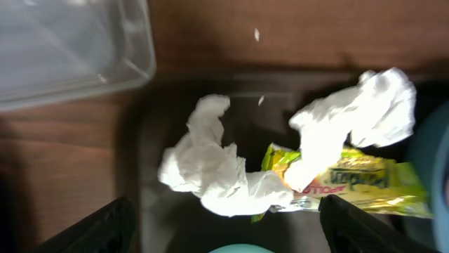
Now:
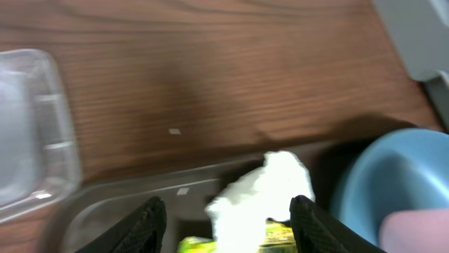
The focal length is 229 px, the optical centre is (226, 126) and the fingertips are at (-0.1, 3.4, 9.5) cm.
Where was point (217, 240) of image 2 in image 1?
[301, 152]
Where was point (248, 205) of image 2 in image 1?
[339, 122]
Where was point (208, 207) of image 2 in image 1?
[291, 119]
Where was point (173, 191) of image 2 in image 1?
[253, 98]
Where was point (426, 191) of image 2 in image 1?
out of view
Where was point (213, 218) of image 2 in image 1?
[300, 130]
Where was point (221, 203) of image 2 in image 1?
[307, 117]
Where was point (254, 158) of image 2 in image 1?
[340, 79]
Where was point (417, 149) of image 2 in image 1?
out of view
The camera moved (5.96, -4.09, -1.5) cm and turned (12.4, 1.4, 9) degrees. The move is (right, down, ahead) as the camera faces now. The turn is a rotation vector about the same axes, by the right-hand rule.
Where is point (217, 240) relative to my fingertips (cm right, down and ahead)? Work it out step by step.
Same point in image 1: (301, 152)
Lens distortion: small
With the camera's turn undone = (301, 152) rotated by (-12.4, -1.4, -9) degrees = (305, 191)
Parallax in x = 305 − 217 = 88 px
Pixels from centre = 305 − 226 = 79 px
Depth = (focal length × move right − pixels from centre × move ahead) ÷ parallax = (229 × 5.96 − 79 × (-1.5)) ÷ 88 = (1364.84 − (-118.5)) ÷ 88 = 1483.34 ÷ 88 = 16.9 cm
Right of the camera = (x − centre x) × depth ÷ focal length = (217 − 226) × 16.9 ÷ 229 = -0.7 cm
Down from the camera = (y − centre y) × depth ÷ focal length = (240 − 126) × 16.9 ÷ 229 = 8.4 cm
Offset = (right, down, depth) − fingertips = (-0.7, 8.4, 16.9) − (-0.1, 3.4, 9.5) = (-0.6, 5.0, 7.4) cm
Is that point where the fingertips would close? no
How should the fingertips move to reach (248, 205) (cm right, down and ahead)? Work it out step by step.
Same point in image 1: (339, 122)
Lens distortion: small
With the camera's turn undone = (339, 122) rotated by (-12.4, -1.4, -9) degrees = (335, 154)
Parallax in x = 335 − 248 = 87 px
Pixels from centre = 335 − 226 = 109 px
Depth = (focal length × move right − pixels from centre × move ahead) ÷ parallax = (229 × 5.96 − 109 × (-1.5)) ÷ 87 = (1364.84 − (-163.5)) ÷ 87 = 1528.34 ÷ 87 = 17.6 cm
Right of the camera = (x − centre x) × depth ÷ focal length = (248 − 226) × 17.6 ÷ 229 = 1.7 cm
Down from the camera = (y − centre y) × depth ÷ focal length = (205 − 126) × 17.6 ÷ 229 = 6.1 cm
Offset = (right, down, depth) − fingertips = (1.7, 6.1, 17.6) − (-0.1, 3.4, 9.5) = (1.8, 2.7, 8.1) cm
Is that point where the fingertips would close? no
